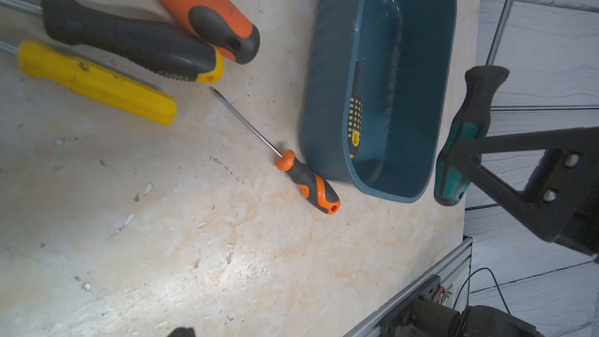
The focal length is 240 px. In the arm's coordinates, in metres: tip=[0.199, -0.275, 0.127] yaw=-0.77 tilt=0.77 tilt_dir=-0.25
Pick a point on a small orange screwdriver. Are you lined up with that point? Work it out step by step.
Small orange screwdriver: at (319, 193)
Spot straight below the gripper: (191, 255)
Gap right in the image ≈ 0.108 m
Gap up in the image ≈ 0.038 m
Image right, in the arm's axes = (cos(yaw), sin(yaw)) = (cos(-0.77), sin(-0.77)) = (0.718, -0.696)
Image up, in the arm's axes = (-sin(yaw), cos(yaw)) = (0.696, 0.718)
Move = gap right * image right + gap up * image up = 0.108 * (0.718, -0.696) + 0.038 * (0.696, 0.718) = (0.104, -0.048) m
Target = tip + move = (0.199, -0.275) + (0.104, -0.048) = (0.303, -0.323) m
Length of the move = sqrt(0.104^2 + (-0.048)^2) = 0.115 m
Lined up (within 0.02 m)? 0.115 >= 0.02, so no
